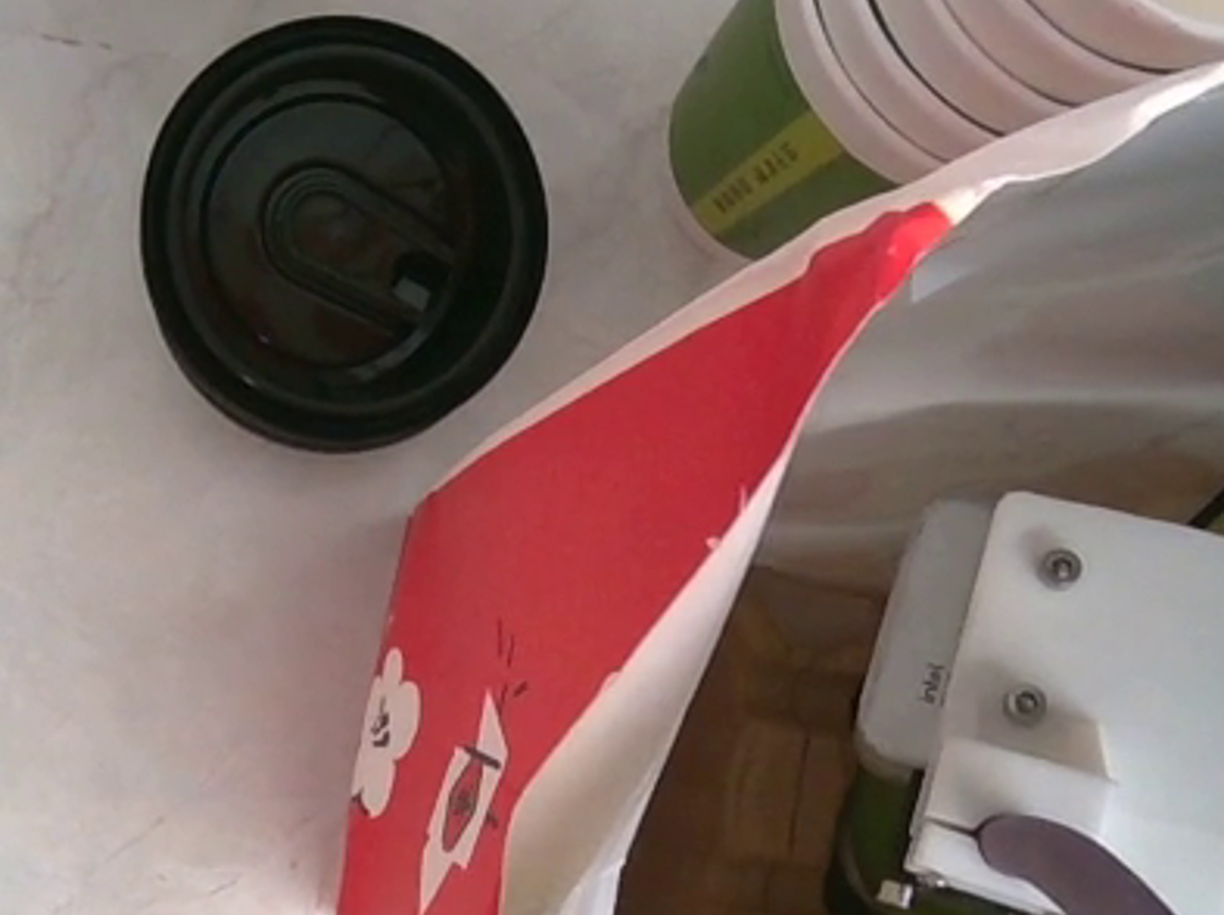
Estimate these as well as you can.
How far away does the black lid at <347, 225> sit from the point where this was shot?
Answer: 28.1 cm
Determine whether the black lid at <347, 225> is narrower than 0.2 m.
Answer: Yes
